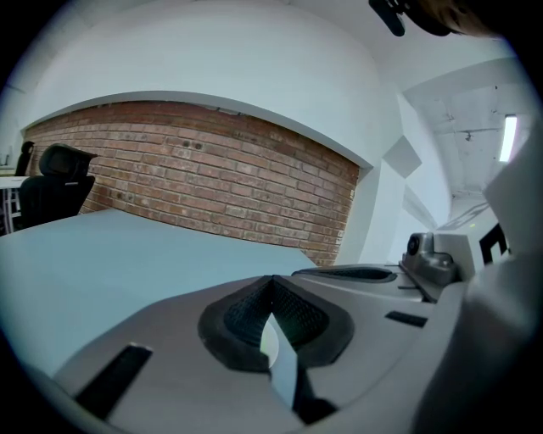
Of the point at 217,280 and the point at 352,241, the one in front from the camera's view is the point at 217,280.
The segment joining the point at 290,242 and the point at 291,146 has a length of 0.57 m.
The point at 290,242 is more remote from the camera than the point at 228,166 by 0.14 m.
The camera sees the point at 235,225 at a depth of 0.67 m.
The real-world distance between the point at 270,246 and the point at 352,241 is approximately 0.57 m.
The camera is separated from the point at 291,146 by 0.68 m.
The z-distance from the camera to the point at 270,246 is 0.70 m.
